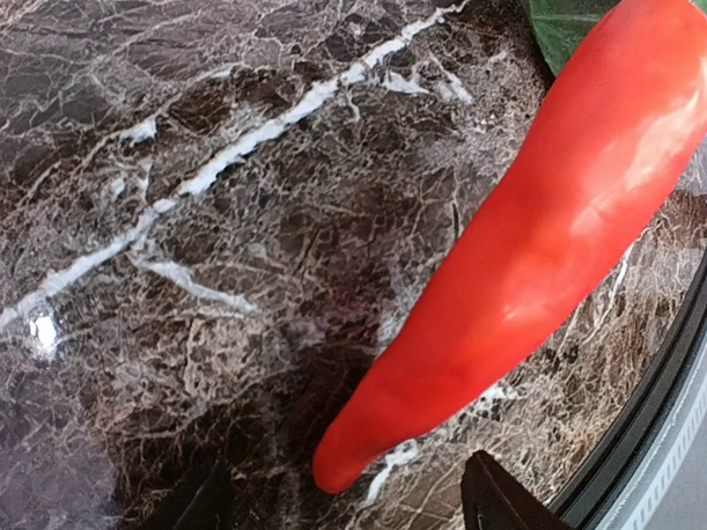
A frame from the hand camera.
Operator: The spot at pixel (236, 30) is how far from the red tapered toy vegetable seen at (535, 252)?
A. 56.0 cm
B. 25.9 cm
C. 12.0 cm
Robot: C. 12.0 cm
Operator: Say the depth of the red tapered toy vegetable seen at (535, 252).
A. 5.0 cm
B. 3.3 cm
C. 7.7 cm
Robot: C. 7.7 cm
Operator: Assess if the spot at pixel (381, 385) is at a larger distance from the camera than the spot at pixel (275, 184).
A. No
B. Yes
Robot: A. No
Operator: Distance of the spot at pixel (576, 100) relative to the spot at pixel (381, 385)?
A. 17.2 cm
B. 3.8 cm
C. 8.1 cm
D. 36.5 cm
Robot: C. 8.1 cm
Operator: Which is the closer of the two, the spot at pixel (522, 457) or the spot at pixel (236, 30)?
A. the spot at pixel (236, 30)
B. the spot at pixel (522, 457)
Robot: A. the spot at pixel (236, 30)
